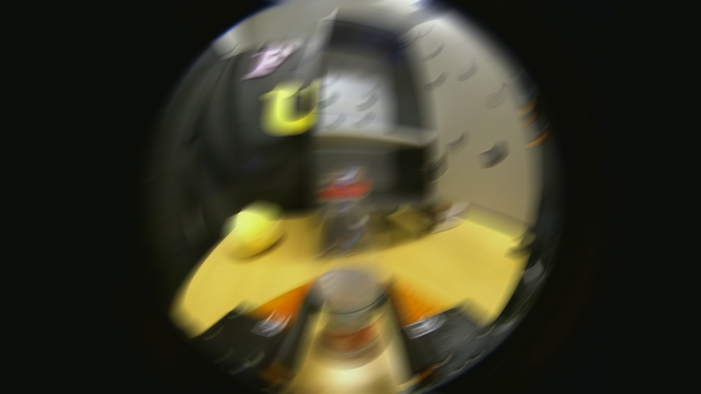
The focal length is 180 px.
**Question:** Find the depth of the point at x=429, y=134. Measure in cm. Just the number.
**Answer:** 48.9

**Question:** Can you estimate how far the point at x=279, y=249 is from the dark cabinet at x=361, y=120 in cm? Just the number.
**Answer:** 64.8

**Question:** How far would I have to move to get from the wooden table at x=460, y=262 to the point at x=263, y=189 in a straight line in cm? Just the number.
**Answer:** 87.2

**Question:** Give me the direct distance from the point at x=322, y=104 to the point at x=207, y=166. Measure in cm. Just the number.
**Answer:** 66.5

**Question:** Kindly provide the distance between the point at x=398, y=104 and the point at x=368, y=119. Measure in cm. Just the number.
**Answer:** 15.3

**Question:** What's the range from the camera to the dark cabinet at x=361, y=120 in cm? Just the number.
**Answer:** 66.9

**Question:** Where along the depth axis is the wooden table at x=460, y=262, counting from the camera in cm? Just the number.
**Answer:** 38.3

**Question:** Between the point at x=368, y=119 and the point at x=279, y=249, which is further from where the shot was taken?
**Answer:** point at x=368, y=119

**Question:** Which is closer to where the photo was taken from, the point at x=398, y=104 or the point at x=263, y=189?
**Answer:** point at x=398, y=104

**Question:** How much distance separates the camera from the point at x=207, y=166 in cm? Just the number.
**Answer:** 65.5

